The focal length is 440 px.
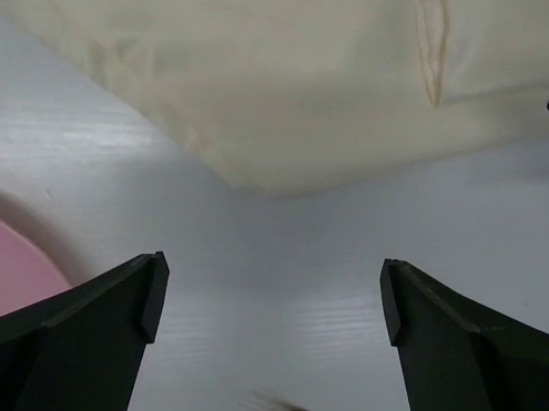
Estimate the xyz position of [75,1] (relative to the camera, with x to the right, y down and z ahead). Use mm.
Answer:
(-105, -108, 235)

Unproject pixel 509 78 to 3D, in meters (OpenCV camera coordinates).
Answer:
(0.162, -0.088, 0.295)

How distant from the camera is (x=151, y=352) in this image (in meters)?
0.276

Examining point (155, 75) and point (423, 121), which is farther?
point (423, 121)

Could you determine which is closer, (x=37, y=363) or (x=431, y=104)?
(x=37, y=363)

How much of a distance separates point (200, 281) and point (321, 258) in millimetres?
80

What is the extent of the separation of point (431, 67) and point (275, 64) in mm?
104

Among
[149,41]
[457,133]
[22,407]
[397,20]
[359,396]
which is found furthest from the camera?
[359,396]

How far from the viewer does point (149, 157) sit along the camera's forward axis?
0.838 ft

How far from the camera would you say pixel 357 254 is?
293mm

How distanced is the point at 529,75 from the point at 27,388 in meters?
0.335

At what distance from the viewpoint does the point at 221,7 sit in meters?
0.251

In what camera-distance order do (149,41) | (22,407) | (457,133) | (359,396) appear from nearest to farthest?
(22,407)
(149,41)
(457,133)
(359,396)

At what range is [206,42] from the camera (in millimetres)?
252

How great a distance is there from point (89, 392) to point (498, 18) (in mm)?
315

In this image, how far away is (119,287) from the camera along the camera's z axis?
12.0 centimetres

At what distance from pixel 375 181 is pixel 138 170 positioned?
14.9 cm

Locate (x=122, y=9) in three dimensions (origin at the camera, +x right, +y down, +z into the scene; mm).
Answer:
(-82, -106, 240)

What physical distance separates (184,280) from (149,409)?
0.092m

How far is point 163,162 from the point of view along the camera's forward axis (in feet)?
0.844

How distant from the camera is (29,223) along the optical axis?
0.249m

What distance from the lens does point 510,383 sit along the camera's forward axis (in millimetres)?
65

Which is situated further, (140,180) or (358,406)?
(358,406)
